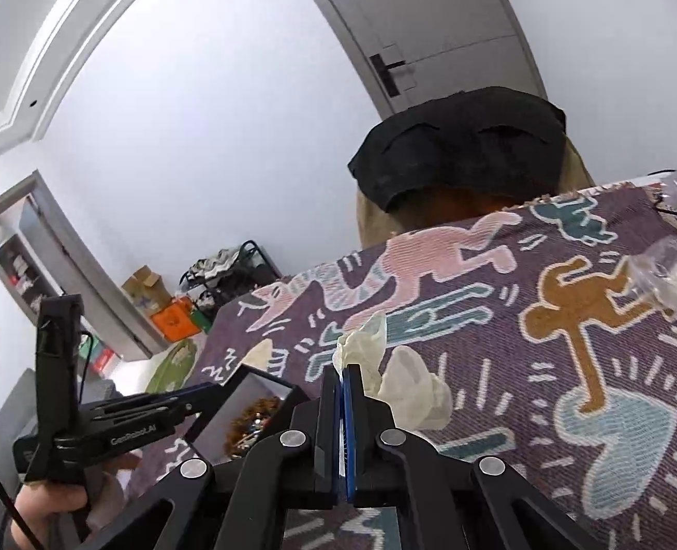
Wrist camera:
1. How much distance separates the camera from the spot at 397,182?
0.59 m
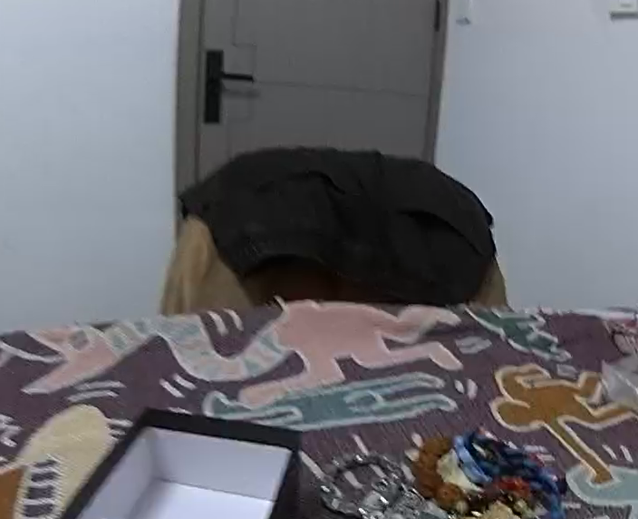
2. How much distance separates the camera from the spot at 198,437?
0.33 m
